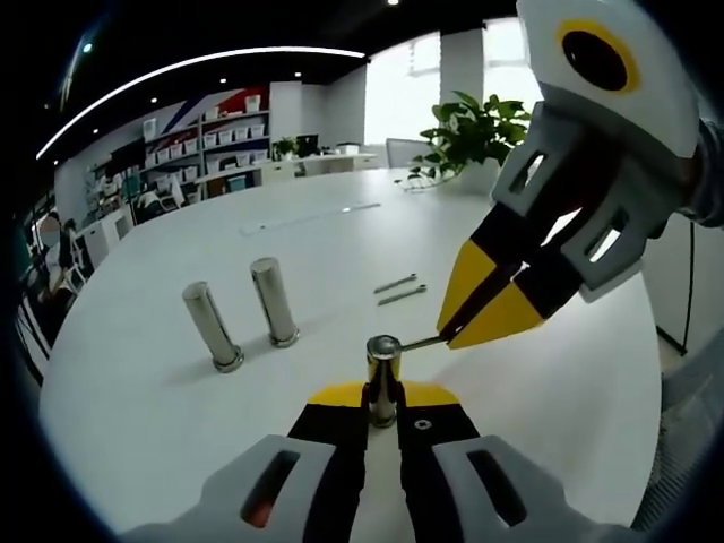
Operator: Looking at this photo, is the surface at x=567, y=242 or the surface at x=382, y=111 farther from where the picture was taken? Tell me briefly.
Robot: The surface at x=382, y=111, I'd say.
Operator: Looking at this photo, is the surface at x=274, y=156 or the short upright grey metal pin @ x=384, y=375 farther from where the picture was taken? Tell me briefly.
Robot: The surface at x=274, y=156, I'd say.
Operator: Looking at this photo, is the surface at x=423, y=175 or the surface at x=277, y=386 farther from where the picture was taken? Tell me briefly.
Robot: The surface at x=423, y=175, I'd say.
Operator: Looking at this photo, is the surface at x=337, y=164 or the surface at x=266, y=234 farther from where the picture was taken? Tell me briefly.
Robot: The surface at x=337, y=164, I'd say.
Operator: If I drew a straight line from the short upright grey metal pin @ x=384, y=375 to the surface at x=382, y=111, how long would it be, in m? Tell me briefly.
Robot: ~4.354 meters
Operator: How far do you reckon the surface at x=266, y=234 is from the surface at x=337, y=164, in m? Tell me briefly.
Robot: Just about 3.397 meters.
